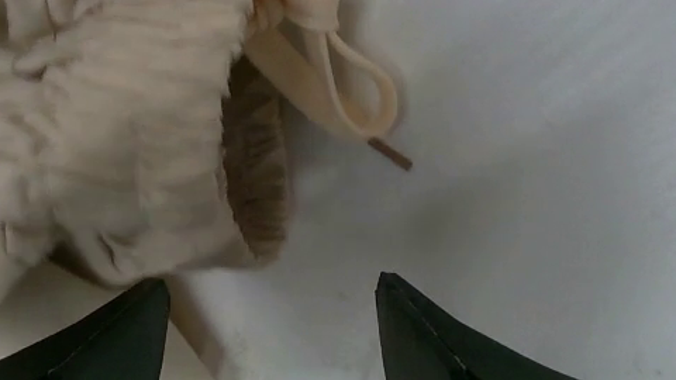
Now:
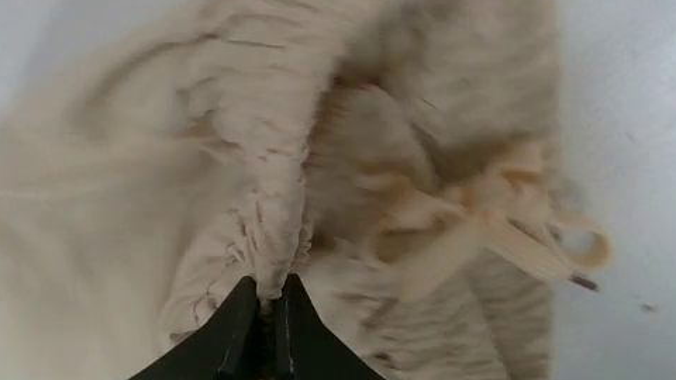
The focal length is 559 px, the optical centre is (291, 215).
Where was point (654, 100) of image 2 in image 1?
out of view
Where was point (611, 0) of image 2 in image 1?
out of view
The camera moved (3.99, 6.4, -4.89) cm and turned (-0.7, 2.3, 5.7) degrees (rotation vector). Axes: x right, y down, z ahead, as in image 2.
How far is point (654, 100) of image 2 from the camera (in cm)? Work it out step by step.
Match in image 1: out of view, so can't triangulate
Depth: about 16.8 cm
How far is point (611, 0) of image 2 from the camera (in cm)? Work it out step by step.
Match in image 1: out of view, so can't triangulate
Depth: about 16.0 cm
